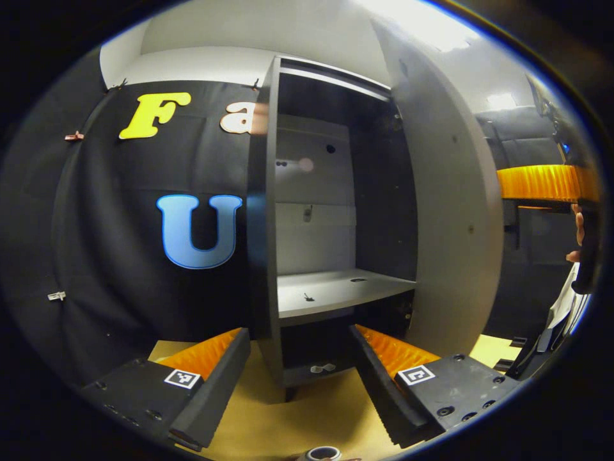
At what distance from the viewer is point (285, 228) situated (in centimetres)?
62.7

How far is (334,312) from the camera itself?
0.68m

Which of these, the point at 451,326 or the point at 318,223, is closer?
the point at 451,326

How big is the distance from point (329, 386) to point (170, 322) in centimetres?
61.3

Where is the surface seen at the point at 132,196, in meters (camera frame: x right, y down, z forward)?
(-0.639, -0.145, 0.544)

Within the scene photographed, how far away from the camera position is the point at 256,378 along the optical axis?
44.8 centimetres

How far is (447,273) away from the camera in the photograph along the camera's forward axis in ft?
1.22

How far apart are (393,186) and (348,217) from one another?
8.80 inches

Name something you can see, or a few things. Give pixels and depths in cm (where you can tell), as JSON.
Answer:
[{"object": "tabletop", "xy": [328, 410]}, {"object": "dark cabinet", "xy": [334, 224], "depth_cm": 69.6}]

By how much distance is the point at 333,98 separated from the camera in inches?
19.90

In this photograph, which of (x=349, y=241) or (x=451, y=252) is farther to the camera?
(x=349, y=241)

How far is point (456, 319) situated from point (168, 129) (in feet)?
3.86

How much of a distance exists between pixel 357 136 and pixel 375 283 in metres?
0.59

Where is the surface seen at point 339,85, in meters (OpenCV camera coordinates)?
(0.098, -0.448, 0.422)

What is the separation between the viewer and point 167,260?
23.43 inches

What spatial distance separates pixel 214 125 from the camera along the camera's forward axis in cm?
70.7

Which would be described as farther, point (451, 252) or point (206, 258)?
point (206, 258)

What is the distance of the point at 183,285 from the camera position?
24.15 inches
